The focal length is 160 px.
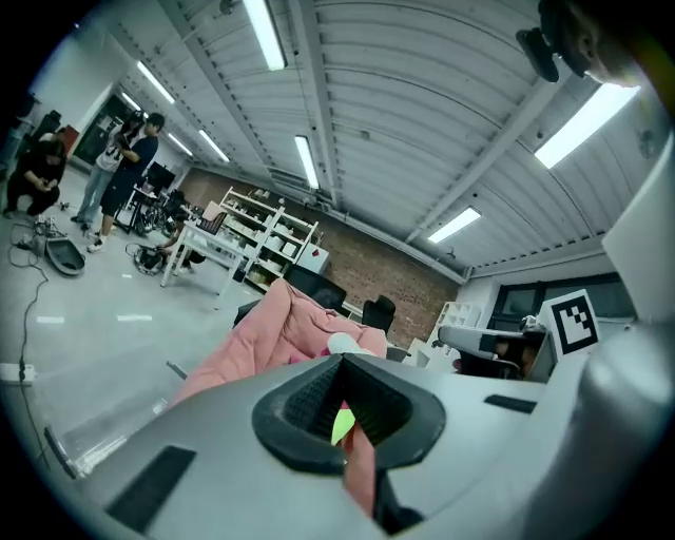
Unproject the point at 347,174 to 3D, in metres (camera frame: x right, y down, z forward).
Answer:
(0.116, -1.811, 2.651)

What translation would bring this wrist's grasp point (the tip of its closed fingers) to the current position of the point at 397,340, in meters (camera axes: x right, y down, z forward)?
(1.327, 1.558, 3.423)

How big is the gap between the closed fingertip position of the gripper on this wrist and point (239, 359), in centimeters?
48.6

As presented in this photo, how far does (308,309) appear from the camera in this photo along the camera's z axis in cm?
70.5

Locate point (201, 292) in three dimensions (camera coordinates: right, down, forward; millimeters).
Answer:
(-1848, 263, 1711)

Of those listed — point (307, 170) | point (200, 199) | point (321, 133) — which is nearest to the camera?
point (321, 133)

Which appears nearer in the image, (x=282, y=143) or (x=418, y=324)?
(x=282, y=143)

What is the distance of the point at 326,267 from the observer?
3.818 meters

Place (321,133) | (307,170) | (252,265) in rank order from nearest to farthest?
(321,133), (307,170), (252,265)

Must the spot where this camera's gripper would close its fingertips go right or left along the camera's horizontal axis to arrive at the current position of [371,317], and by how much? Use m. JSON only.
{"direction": "right", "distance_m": 0.339}

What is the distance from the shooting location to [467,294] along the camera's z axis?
312.3 centimetres

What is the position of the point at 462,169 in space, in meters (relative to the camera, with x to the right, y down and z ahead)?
(1.442, -1.237, 1.421)

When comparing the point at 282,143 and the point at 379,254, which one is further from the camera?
the point at 379,254

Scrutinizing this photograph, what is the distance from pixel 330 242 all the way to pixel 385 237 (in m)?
1.324

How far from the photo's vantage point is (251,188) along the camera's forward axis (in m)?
4.041

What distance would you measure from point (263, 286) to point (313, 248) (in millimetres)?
1383

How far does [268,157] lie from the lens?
3103mm

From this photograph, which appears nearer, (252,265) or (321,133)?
(321,133)

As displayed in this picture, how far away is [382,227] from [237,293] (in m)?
3.447

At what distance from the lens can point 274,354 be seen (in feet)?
1.907

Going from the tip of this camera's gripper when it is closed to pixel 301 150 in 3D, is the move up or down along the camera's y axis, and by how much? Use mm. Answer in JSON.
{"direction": "up", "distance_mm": 1897}

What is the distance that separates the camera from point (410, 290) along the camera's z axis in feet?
11.977

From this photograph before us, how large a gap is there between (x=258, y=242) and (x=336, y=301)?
3.006m

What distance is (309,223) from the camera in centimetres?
341.3

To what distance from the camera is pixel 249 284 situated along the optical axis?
11.031 feet

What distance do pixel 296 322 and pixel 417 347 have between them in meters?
3.344

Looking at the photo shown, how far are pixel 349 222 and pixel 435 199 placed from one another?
1980mm
